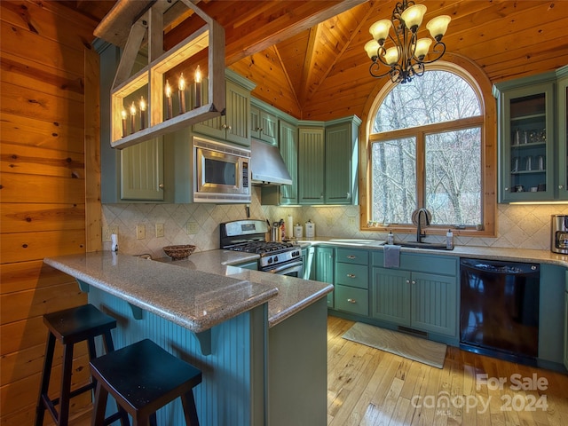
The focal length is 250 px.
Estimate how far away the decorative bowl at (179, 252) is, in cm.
221.0
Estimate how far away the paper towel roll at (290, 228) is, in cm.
385.5
